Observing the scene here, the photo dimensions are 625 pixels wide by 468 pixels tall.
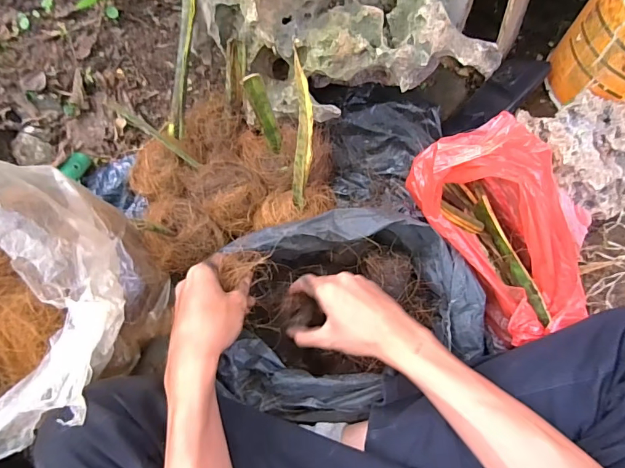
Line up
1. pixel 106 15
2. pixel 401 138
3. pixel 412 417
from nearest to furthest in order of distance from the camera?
pixel 412 417 → pixel 401 138 → pixel 106 15

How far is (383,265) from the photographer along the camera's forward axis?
1.659 feet

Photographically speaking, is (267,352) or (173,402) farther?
(267,352)

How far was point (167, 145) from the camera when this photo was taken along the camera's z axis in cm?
54.1

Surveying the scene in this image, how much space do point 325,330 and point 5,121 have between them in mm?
553

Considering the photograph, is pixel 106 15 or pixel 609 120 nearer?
pixel 609 120

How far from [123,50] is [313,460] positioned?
0.660 meters

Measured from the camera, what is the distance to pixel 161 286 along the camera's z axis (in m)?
0.516

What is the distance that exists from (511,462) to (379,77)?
473mm

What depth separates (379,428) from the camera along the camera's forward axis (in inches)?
17.90

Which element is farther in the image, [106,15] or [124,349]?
[106,15]

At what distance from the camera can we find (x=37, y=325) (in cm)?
41.5

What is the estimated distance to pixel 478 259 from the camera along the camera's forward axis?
0.460 meters

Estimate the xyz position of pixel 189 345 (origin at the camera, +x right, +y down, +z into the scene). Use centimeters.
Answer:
(-10.5, 9.7, 37.7)

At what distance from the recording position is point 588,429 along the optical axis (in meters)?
0.361

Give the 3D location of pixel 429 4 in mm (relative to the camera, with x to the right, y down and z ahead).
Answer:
(131, -254, 448)

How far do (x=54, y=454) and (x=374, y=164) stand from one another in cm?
47.6

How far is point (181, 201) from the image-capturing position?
1.784 feet

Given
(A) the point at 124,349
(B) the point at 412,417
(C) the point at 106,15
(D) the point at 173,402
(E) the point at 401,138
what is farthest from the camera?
(C) the point at 106,15

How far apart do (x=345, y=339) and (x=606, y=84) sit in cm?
44.6

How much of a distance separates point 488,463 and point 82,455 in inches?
13.43

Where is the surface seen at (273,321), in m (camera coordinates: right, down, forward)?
(-0.041, 0.098, 0.475)

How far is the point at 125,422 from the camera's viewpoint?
0.377 m
